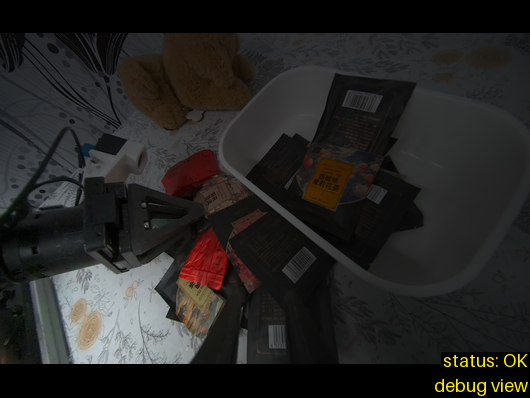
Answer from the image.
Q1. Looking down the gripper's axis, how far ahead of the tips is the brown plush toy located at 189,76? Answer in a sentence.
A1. The axial distance from the jaws to the brown plush toy located at 189,76 is 0.289 metres.

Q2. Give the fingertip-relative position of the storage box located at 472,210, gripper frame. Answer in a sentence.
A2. The TCP reaches the storage box located at 472,210 after a tool-frame translation of 0.166 metres right, 0.014 metres up and 0.066 metres forward.

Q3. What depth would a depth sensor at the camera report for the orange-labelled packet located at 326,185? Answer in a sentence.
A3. The depth of the orange-labelled packet located at 326,185 is 0.193 metres.

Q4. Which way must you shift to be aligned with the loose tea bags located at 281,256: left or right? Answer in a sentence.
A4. The loose tea bags located at 281,256 are positioned to the gripper's right.

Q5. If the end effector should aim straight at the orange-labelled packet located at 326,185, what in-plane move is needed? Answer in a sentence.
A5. Getting the TCP in line with the orange-labelled packet located at 326,185 takes 0.065 metres right and 0.013 metres up.

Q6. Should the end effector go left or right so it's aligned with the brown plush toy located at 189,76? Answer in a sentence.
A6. Horizontally, the brown plush toy located at 189,76 is offset from the gripper to the left.

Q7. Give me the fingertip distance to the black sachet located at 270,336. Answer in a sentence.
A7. The black sachet located at 270,336 sits 0.096 metres from the gripper's fingertips.

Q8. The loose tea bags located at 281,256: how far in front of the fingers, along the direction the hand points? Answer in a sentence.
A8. The axial distance from the jaws to the loose tea bags located at 281,256 is 0.077 metres.

